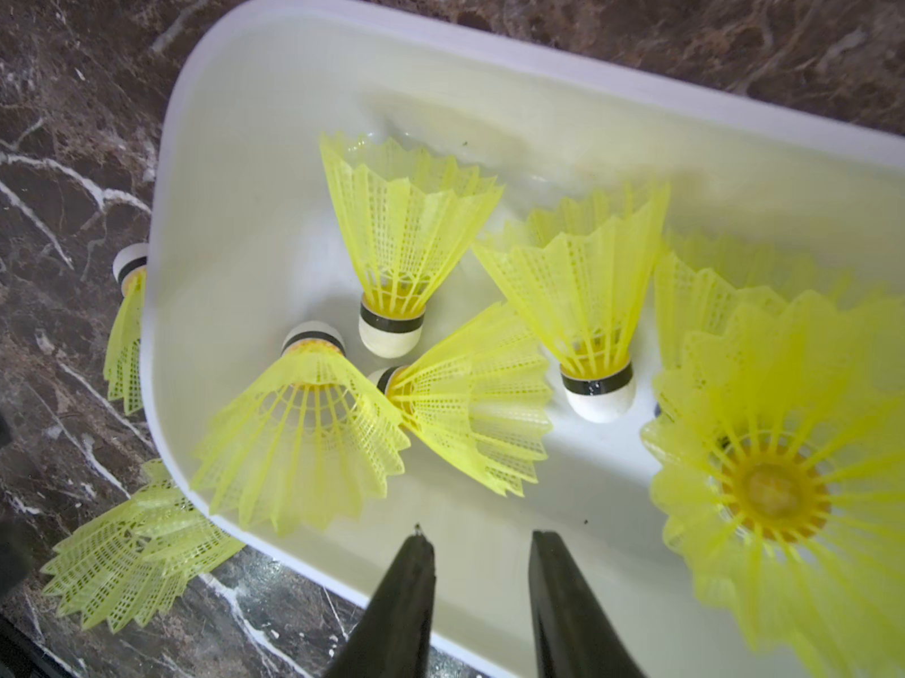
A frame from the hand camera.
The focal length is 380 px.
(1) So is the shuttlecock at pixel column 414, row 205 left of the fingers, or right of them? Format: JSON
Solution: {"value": "left"}
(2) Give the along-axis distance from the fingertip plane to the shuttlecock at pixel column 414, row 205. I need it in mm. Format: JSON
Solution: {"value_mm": 72}
